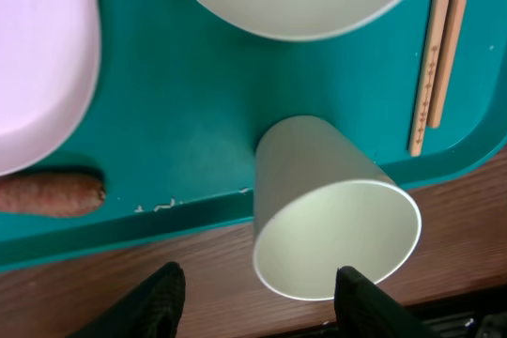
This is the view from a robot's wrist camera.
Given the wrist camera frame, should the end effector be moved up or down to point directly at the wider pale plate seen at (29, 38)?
Up.
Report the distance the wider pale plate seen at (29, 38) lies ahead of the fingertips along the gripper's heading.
8.9 cm.
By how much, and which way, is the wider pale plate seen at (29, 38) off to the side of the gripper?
11.2 cm left.
